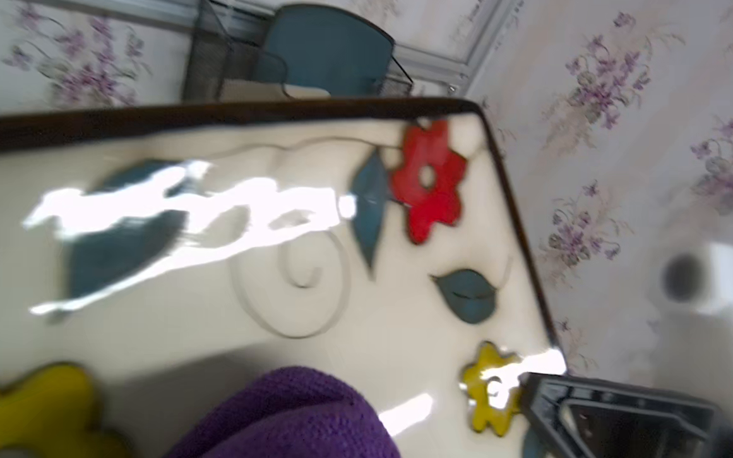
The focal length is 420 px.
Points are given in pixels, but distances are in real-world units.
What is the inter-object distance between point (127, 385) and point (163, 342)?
0.011 m

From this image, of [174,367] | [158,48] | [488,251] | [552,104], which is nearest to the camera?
[174,367]

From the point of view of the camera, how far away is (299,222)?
12.5 centimetres

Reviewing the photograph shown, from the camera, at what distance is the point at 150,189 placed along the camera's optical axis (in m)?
0.101

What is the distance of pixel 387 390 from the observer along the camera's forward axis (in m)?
0.133

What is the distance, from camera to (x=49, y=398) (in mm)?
84

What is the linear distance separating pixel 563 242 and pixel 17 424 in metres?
0.733

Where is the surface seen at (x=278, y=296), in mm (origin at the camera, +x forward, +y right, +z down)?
(116, -24, 18)

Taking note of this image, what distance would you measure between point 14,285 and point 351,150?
0.092 metres

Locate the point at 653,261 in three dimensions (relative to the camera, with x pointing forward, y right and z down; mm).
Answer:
(610, 422, 46)

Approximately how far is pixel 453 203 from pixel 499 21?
0.672 meters

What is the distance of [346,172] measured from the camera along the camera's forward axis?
5.45 inches

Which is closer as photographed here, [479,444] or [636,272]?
[479,444]

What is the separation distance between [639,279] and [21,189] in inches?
28.45

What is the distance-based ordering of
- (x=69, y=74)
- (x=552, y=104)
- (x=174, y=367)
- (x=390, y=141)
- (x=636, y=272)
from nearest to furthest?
(x=174, y=367) → (x=390, y=141) → (x=69, y=74) → (x=636, y=272) → (x=552, y=104)

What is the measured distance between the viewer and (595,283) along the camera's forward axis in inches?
26.25

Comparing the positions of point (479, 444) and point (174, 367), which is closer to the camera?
point (174, 367)

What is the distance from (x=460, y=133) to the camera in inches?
6.79

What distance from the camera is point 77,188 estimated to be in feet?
0.306

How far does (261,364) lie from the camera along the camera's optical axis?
0.365 feet

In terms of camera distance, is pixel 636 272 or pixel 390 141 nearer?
pixel 390 141

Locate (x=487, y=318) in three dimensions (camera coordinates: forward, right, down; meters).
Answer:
(0.164, 0.048, 0.034)

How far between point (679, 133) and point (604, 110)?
4.15 inches
